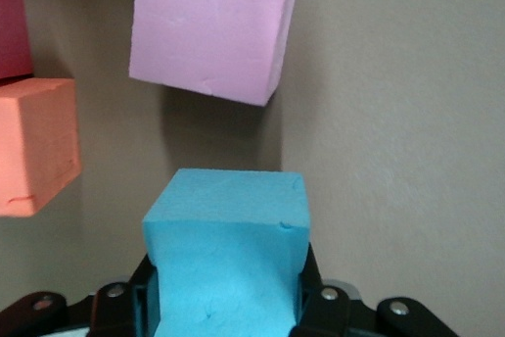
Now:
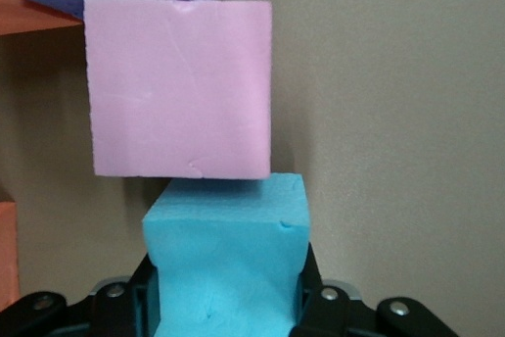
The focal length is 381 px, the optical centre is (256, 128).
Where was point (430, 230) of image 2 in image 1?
[441, 112]
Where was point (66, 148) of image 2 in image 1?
[114, 30]
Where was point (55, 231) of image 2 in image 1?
[107, 105]
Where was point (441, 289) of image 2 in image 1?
[449, 168]
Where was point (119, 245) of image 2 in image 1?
[161, 118]
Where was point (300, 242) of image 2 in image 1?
moved
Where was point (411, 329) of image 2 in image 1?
on the gripper
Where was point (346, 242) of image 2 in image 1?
[361, 121]
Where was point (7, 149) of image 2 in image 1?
[66, 31]
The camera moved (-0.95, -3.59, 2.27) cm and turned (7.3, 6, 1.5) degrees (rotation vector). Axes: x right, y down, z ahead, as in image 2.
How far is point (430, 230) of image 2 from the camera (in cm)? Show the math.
In image 1: (441, 112)
Lens distortion: small
Corrected for the turn = (441, 112) rotated by (-7.3, -6, -1.5) degrees = (394, 156)
Parallax in y = 156 − 230 = -74 px
Pixels from centre = 156 − 128 = 28 px
Depth = (focal length × move down − pixels from centre × move ahead) ÷ parallax = (381 × (-3.59) − 28 × 2.27) ÷ (-74) = (-1367.79 − 63.56) ÷ (-74) = -1431.35 ÷ (-74) = 19.3 cm
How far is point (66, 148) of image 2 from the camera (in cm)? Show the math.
In image 1: (114, 30)
Lens distortion: small
Corrected for the turn = (114, 30) rotated by (-7.3, -6, -1.5) degrees = (69, 81)
Parallax in y = 81 − 148 = -67 px
Pixels from centre = 81 − 128 = -47 px
Depth = (focal length × move down − pixels from centre × move ahead) ÷ parallax = (381 × (-3.59) − (-47) × 2.27) ÷ (-67) = (-1367.79 − (-106.69)) ÷ (-67) = -1261.1 ÷ (-67) = 18.8 cm
